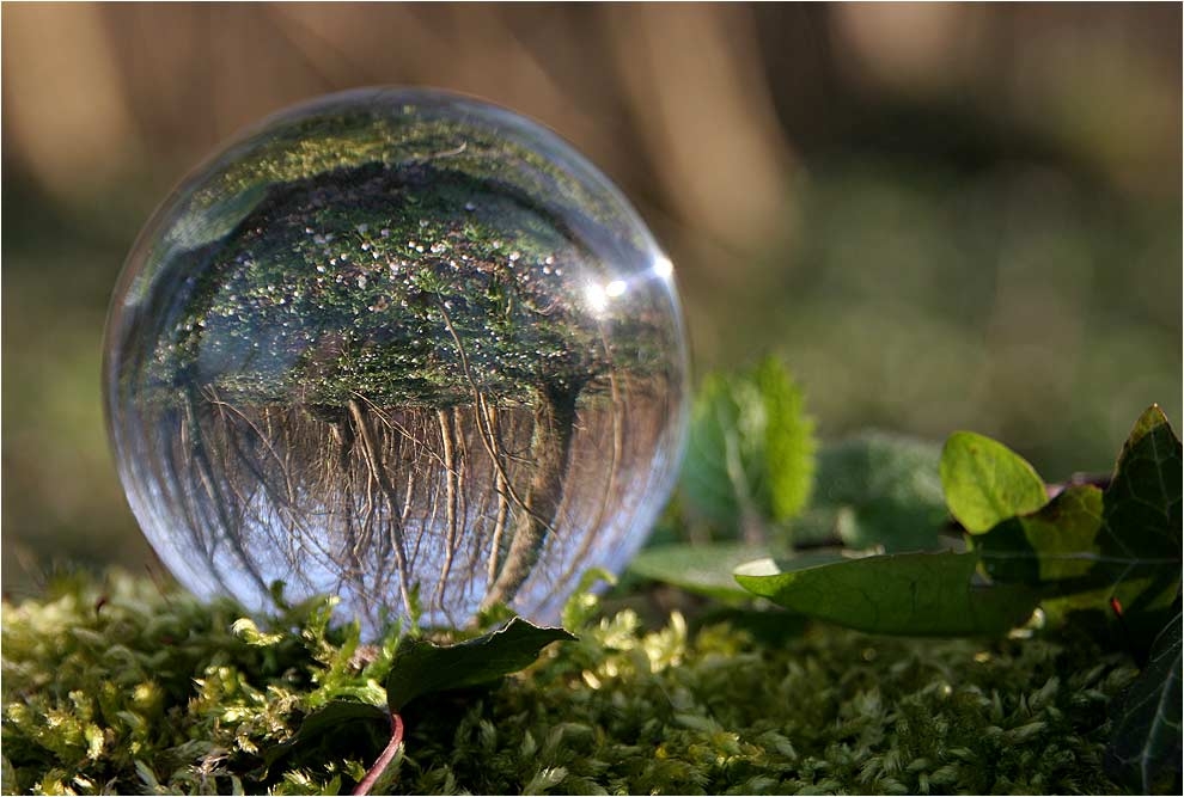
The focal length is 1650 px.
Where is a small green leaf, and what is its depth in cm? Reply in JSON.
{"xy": [893, 593], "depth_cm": 22.6}
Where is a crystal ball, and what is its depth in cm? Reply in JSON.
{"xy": [396, 366], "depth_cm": 21.9}
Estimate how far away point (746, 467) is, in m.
0.293
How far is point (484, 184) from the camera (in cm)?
23.4
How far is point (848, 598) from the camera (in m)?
0.226
